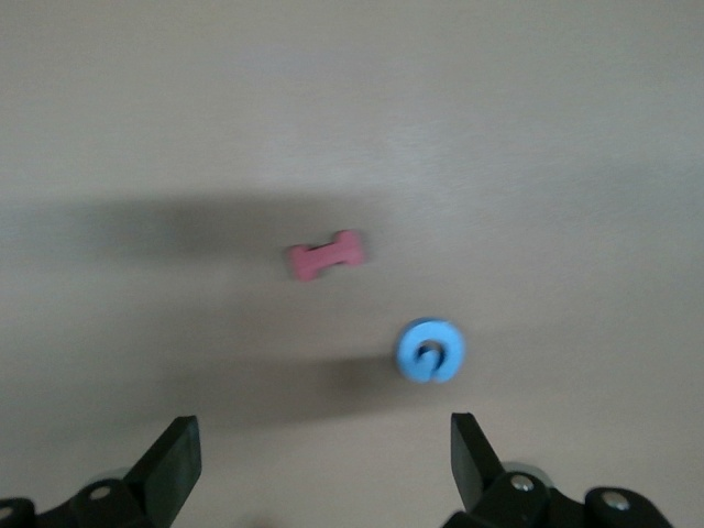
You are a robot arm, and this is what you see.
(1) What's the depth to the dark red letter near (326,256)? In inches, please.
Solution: Depth: 7.9 in.
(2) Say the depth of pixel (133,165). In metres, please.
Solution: About 0.193 m from the camera.
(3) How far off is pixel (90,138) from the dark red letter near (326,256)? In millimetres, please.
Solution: It comes to 118 mm.
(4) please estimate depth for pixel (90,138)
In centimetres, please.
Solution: That's 19.0 cm.
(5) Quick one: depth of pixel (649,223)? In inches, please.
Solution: Pixel (649,223) sits about 8.6 in away.
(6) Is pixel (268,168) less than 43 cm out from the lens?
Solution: Yes.
